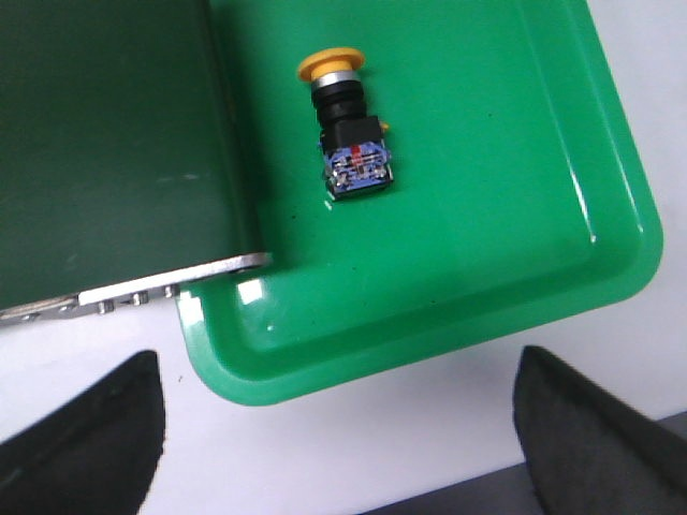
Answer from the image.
direct distance the spot at pixel [118, 429]–the spot at pixel [61, 340] (cm):
23.0
measured depth of the spot at pixel [653, 187] (cm):
32.6
depth to the spot at pixel [123, 55] (cm):
24.6
nearest to cam (the spot at pixel [418, 143]|the spot at pixel [439, 332]):
spot at pixel [439, 332]
the spot at pixel [439, 332] to the spot at pixel [418, 143] dist (cm):
11.8
the spot at pixel [61, 340] distance to camera (cm):
29.0
sensor-to-spot at pixel [152, 332] distance (cm):
29.4
